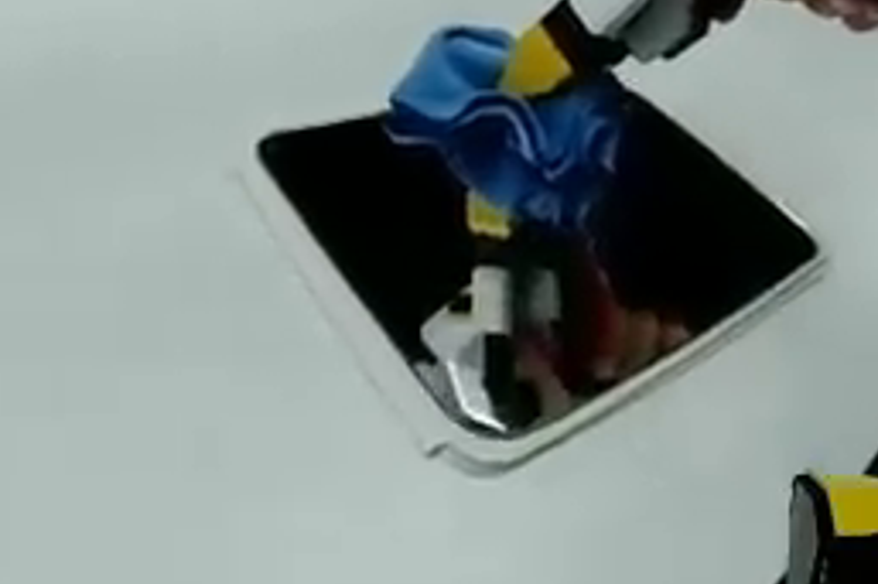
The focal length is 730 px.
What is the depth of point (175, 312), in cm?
23.5
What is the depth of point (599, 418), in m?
0.225
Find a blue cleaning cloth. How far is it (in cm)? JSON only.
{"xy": [538, 158], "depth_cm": 29.8}
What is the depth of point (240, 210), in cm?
28.1
